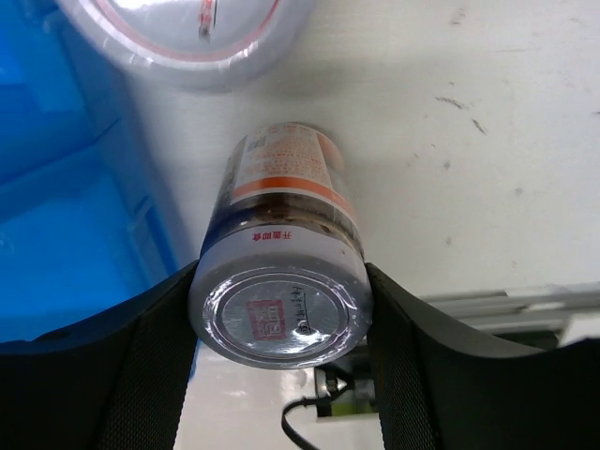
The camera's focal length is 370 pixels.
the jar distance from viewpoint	12 cm
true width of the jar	5 cm
